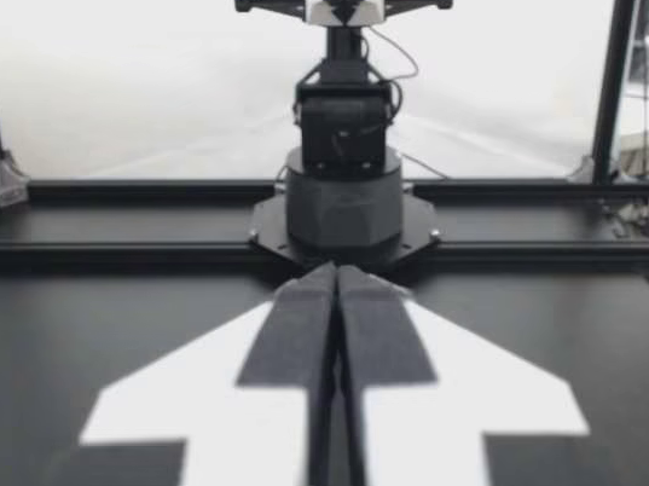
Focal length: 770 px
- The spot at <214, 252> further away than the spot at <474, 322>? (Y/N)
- Y
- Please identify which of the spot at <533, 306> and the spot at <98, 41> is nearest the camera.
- The spot at <533, 306>
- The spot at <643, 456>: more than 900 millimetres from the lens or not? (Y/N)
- N
